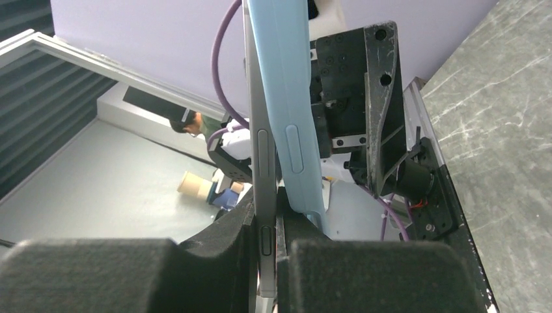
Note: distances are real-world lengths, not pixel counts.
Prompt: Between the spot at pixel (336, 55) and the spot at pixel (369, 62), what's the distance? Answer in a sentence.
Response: The spot at pixel (336, 55) and the spot at pixel (369, 62) are 0.033 m apart.

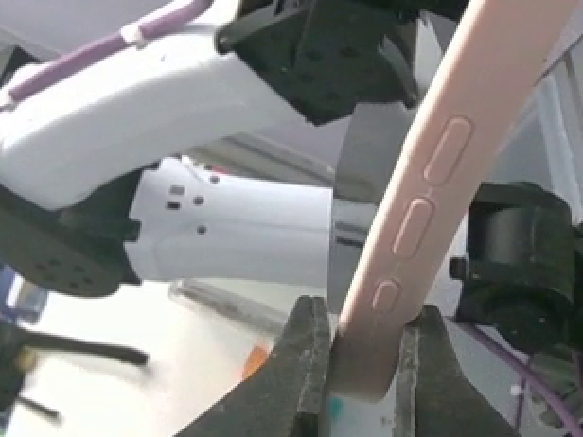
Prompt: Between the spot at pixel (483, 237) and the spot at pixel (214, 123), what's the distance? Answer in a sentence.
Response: The spot at pixel (483, 237) and the spot at pixel (214, 123) are 0.186 m apart.

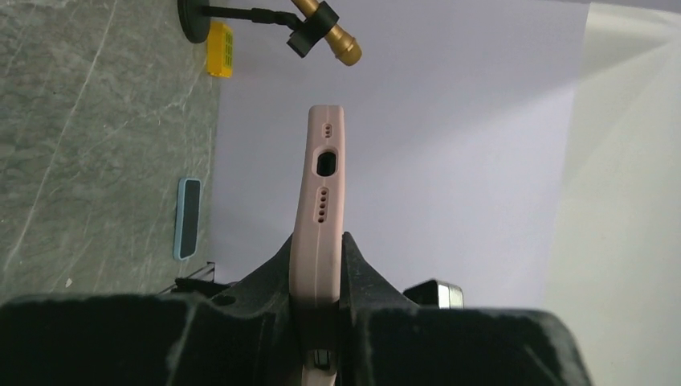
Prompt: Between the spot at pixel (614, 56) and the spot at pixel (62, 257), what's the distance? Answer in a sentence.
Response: The spot at pixel (614, 56) and the spot at pixel (62, 257) are 1.230 m apart.

